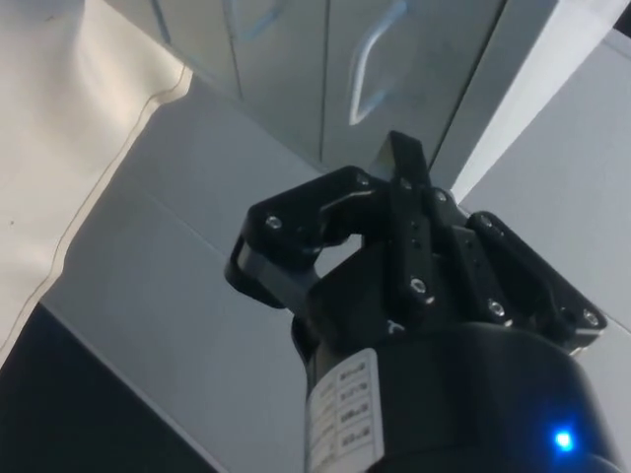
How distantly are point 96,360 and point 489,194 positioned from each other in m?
1.033

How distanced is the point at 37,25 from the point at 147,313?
3.539ft

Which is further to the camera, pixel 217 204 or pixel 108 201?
pixel 108 201

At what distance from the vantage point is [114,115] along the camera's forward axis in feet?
2.061

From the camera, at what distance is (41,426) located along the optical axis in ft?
4.119

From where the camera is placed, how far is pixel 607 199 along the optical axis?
3.680 ft

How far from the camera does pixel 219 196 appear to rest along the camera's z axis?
54.27 inches

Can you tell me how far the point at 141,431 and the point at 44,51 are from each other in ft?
3.612

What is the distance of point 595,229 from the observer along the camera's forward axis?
113.1 centimetres

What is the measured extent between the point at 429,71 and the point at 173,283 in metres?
1.249

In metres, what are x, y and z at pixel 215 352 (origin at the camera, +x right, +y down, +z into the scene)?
(-0.243, 0.250, 1.428)

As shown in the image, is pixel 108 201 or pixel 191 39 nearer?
pixel 191 39

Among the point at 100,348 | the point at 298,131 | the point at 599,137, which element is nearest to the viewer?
the point at 298,131

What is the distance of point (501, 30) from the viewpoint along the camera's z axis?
22.6cm

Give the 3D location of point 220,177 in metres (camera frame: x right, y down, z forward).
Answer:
(-0.223, -0.159, 1.373)

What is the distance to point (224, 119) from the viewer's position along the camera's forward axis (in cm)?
135.6

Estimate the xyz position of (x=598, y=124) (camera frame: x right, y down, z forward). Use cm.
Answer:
(52.0, -22.7, 111.8)

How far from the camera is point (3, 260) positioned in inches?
25.56

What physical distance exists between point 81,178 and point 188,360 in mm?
867

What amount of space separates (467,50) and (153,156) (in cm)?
127.3

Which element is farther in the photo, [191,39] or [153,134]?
[153,134]

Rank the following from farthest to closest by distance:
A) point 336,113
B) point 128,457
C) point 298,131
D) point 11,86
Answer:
point 128,457, point 11,86, point 298,131, point 336,113

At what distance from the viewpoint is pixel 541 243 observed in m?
1.163
